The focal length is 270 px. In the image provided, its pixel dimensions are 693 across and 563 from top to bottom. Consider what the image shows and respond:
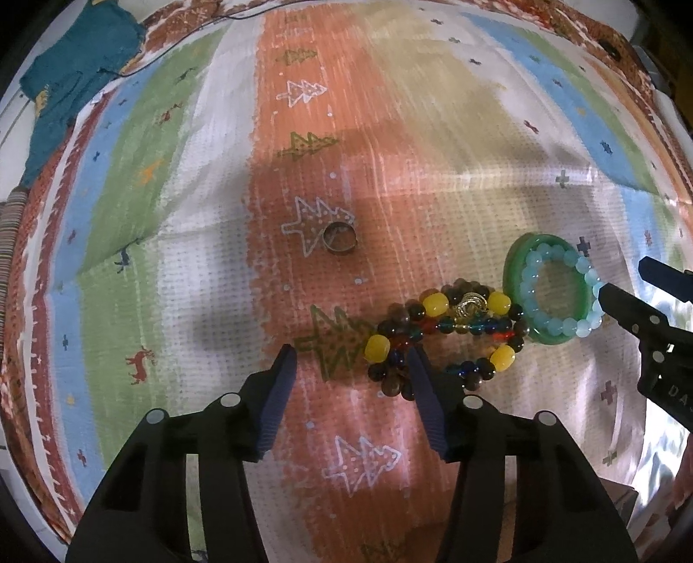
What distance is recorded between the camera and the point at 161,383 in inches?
4.99

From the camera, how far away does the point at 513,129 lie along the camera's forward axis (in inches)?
6.34

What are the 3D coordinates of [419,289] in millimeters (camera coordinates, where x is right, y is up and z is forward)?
(37, -2, 142)

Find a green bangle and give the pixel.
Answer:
[517,260]

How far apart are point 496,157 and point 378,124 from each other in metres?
0.09

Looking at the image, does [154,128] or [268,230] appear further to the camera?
[154,128]

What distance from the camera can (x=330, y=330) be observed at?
0.14m

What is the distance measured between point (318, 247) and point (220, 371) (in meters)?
0.09

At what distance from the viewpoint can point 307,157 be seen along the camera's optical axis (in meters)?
0.16

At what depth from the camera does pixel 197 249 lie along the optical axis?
0.470 ft

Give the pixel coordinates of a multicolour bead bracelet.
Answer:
[446, 328]

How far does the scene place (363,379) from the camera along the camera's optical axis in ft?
0.42

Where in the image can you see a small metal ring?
(340, 237)

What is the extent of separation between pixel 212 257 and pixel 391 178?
0.12 meters

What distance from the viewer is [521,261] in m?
0.14

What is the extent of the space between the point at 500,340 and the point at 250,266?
14.7 cm

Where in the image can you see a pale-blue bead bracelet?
[552, 325]

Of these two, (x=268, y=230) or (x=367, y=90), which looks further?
(x=367, y=90)

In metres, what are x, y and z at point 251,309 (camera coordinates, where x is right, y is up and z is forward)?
(-0.054, -0.013, 0.137)

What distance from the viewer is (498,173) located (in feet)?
0.50

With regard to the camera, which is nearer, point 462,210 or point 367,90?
point 462,210
